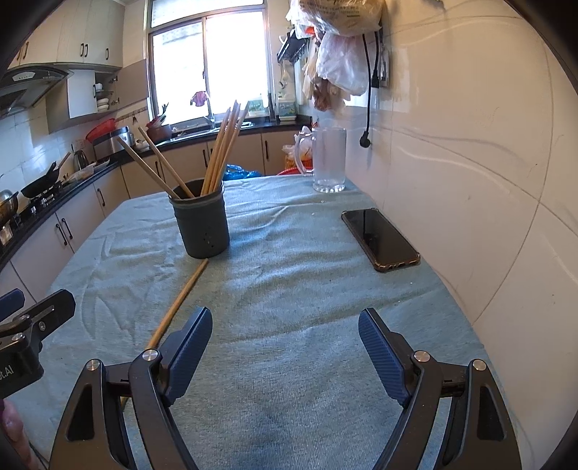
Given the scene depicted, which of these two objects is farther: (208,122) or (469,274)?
(208,122)

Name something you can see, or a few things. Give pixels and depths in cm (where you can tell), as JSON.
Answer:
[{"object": "black phone", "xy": [379, 239], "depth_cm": 32.8}, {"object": "loose chopstick", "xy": [179, 304], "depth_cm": 24.5}, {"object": "clear glass mug", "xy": [329, 159]}, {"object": "holder", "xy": [202, 224], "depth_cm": 28.8}, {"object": "white tiled wall", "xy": [470, 181], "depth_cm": 28.2}]

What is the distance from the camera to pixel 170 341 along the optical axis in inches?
3.17

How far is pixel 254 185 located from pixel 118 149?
1428mm

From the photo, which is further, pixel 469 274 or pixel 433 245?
pixel 433 245

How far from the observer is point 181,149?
1.285 m

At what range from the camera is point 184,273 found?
296 millimetres

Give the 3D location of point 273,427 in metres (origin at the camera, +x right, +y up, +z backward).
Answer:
(-0.009, -0.143, -0.137)

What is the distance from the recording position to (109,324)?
0.214 metres

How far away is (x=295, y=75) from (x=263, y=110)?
44.9 centimetres

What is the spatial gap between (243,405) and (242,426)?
0.064 ft

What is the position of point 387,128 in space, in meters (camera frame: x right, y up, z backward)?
(0.293, 0.347, -0.514)

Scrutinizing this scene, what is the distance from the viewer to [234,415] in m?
0.145

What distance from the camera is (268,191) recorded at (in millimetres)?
519

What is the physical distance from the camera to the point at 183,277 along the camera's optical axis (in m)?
0.289

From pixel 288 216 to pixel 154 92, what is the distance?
2.118 meters

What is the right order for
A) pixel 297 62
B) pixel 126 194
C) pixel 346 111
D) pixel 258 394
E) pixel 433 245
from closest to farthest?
pixel 258 394
pixel 433 245
pixel 346 111
pixel 297 62
pixel 126 194

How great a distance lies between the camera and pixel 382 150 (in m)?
0.576
